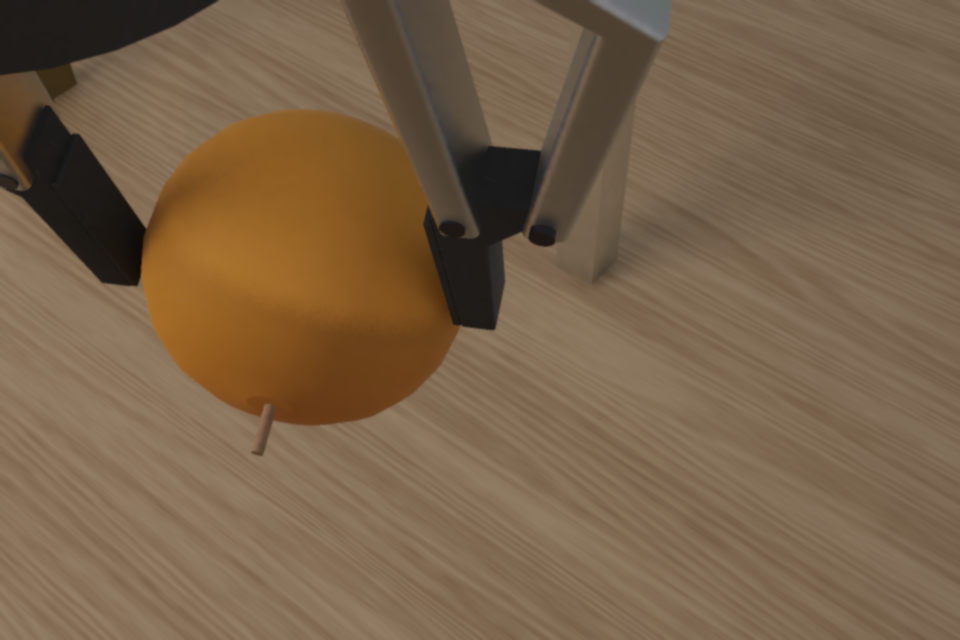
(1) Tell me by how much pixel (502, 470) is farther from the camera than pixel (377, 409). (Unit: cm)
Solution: 114 cm
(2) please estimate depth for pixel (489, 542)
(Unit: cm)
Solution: 132 cm
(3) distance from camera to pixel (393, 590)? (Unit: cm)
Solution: 129 cm
